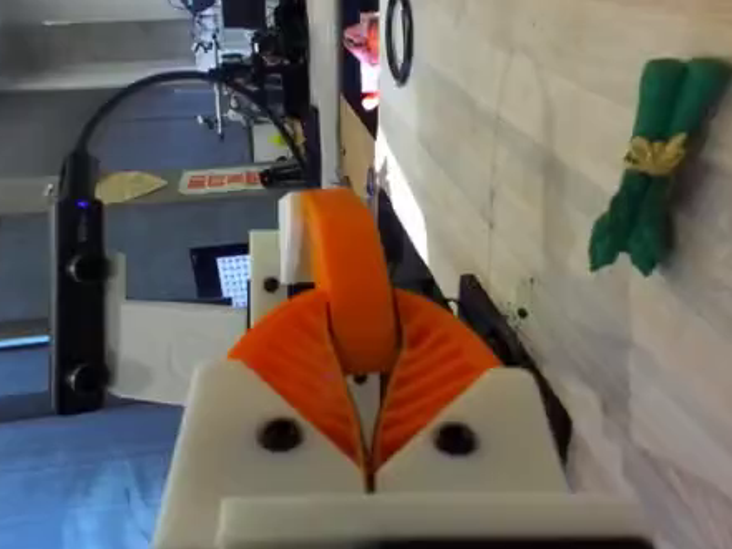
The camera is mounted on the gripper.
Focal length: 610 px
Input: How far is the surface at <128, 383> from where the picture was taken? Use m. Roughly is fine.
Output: 0.35 m.
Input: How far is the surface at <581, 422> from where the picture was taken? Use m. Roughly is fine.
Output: 0.38 m.
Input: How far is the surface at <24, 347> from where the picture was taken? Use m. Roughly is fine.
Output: 3.41 m.
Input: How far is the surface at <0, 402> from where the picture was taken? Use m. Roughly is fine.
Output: 3.08 m.
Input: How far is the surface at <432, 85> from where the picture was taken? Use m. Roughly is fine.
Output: 0.62 m.
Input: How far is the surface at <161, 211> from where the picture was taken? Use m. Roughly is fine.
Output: 3.22 m.
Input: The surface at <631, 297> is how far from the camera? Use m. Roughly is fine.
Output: 0.31 m.
